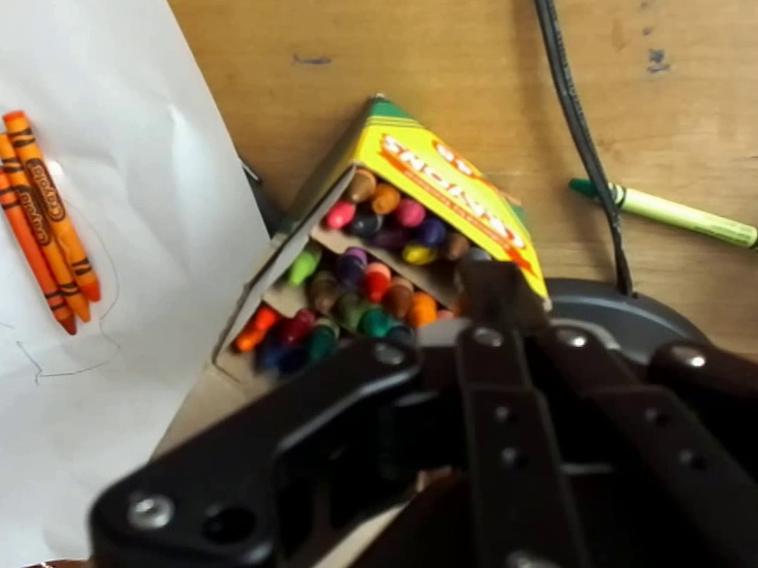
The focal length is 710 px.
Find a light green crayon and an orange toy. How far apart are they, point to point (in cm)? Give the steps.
Light green crayon: at (642, 203), depth ≈ 27.7 cm
Orange toy: at (21, 135), depth ≈ 28.8 cm
Gap across the image ≈ 24.8 cm
Depth gap = 28.8 - 27.7 = 1.1 cm
Straight-line distance = √(gap across the image² + depth gap²) = √(24.8² + 1.1²) = 24.8 cm
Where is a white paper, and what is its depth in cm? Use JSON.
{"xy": [29, 409], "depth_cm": 35.2}
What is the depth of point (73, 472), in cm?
36.3
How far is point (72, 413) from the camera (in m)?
0.352
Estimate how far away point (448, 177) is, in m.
0.245
